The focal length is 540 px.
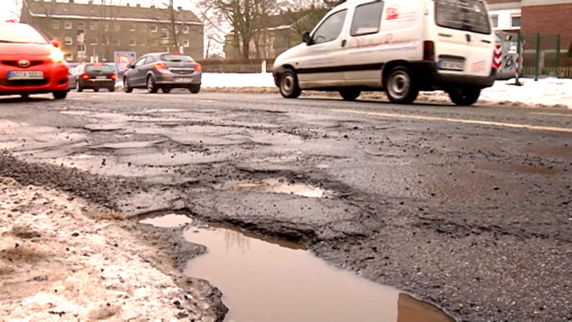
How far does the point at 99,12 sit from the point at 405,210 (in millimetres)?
64232

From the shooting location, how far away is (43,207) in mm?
2625

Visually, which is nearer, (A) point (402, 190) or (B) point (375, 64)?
(A) point (402, 190)

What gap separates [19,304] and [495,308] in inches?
55.0

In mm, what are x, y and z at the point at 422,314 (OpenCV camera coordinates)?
(410, 462, 1630)

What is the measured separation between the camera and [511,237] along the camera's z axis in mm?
2256

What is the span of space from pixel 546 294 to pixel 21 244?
186cm

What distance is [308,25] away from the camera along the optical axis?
139 ft

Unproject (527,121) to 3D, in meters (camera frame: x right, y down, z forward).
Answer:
(2.96, -0.49, 6.64)

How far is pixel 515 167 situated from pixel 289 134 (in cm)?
244

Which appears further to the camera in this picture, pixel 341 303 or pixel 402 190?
pixel 402 190

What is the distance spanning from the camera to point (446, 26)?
31.0 ft

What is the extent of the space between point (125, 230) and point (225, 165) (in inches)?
61.8

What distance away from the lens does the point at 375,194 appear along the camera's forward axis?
301 cm

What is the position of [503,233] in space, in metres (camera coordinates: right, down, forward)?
(0.93, 0.31, 2.30)

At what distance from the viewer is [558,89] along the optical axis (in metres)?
14.6

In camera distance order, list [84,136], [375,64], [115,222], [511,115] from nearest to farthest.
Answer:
1. [115,222]
2. [84,136]
3. [511,115]
4. [375,64]

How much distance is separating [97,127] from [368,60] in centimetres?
570

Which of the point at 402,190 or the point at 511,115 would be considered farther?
the point at 511,115

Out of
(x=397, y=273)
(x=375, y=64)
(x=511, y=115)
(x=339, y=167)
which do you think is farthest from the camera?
(x=375, y=64)

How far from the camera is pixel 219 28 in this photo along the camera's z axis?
150ft

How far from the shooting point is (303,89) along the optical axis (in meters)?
12.2

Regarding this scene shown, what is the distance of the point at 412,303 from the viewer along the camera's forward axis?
5.58 feet
